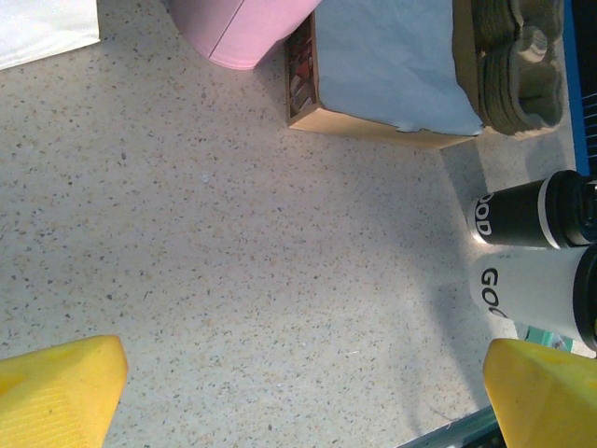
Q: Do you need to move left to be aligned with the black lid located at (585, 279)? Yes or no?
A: No
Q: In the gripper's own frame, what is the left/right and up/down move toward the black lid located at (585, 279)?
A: To line the gripper up with the black lid located at (585, 279) in its own frame, it should move 21.5 centimetres right and 9.0 centimetres down.
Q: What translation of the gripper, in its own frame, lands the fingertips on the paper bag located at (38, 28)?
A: You'd move 16.6 centimetres left, 7.9 centimetres up and 18.4 centimetres forward.
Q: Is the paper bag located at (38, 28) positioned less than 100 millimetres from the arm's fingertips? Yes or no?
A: No
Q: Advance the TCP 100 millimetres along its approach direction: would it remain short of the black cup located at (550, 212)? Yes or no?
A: Yes
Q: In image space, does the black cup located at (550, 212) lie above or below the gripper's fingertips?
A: The black cup located at (550, 212) appears above the gripper's fingertips in the shot.
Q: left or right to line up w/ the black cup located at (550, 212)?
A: Right, as far as I can tell.
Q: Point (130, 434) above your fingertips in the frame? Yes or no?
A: No.
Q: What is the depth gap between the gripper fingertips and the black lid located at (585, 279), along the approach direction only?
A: Approx. 16.2 centimetres.
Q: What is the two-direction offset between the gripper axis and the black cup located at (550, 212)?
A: Go 25.3 centimetres right and 8.5 centimetres down.
